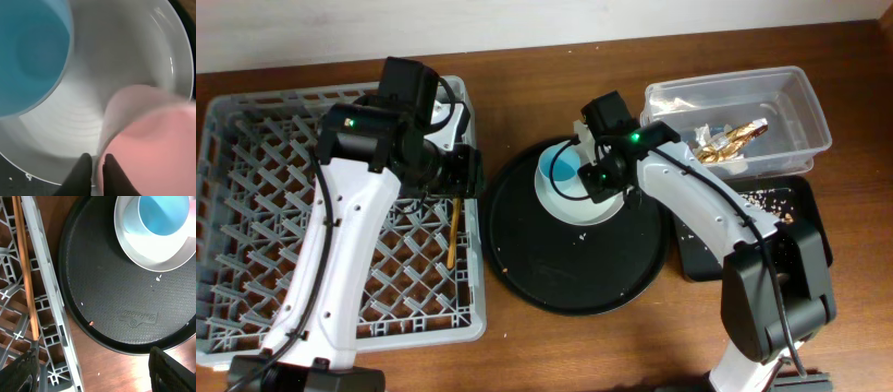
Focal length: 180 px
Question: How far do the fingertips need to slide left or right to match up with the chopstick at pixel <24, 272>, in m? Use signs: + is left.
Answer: 0.107

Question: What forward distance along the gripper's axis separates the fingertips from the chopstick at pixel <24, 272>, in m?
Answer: 0.186

